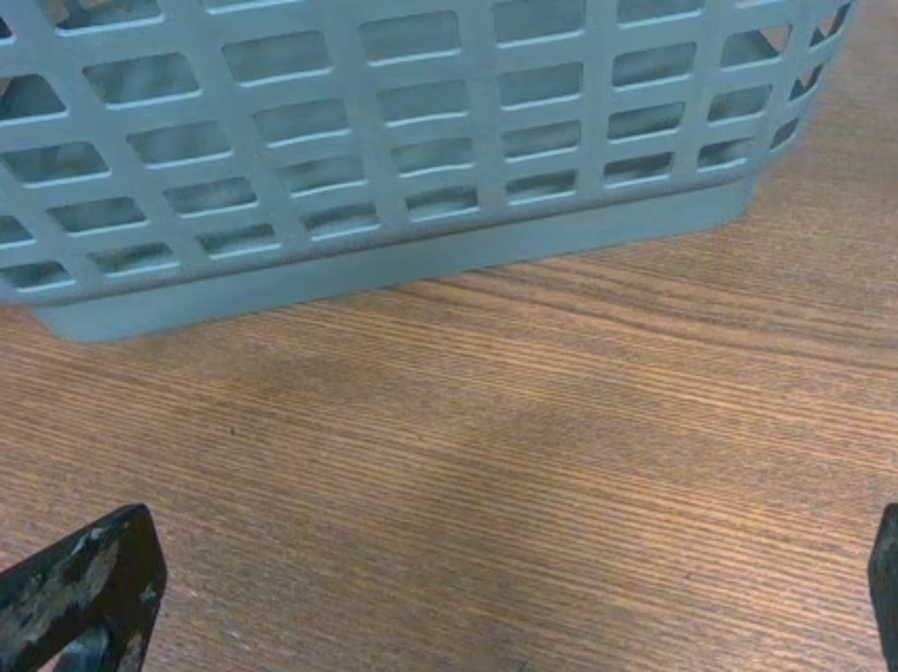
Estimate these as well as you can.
Determine the vertical component, in the gripper camera image, of the basket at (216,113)'s offset from the gripper's pointing line. Report lengths in inches.

1.4 up

Which side of the fingers is the basket on, and how far over, in inches?

3.5 to the left

What's the along-axis gap between the gripper tips and the basket, in inches? Leave out the unit.

5.1

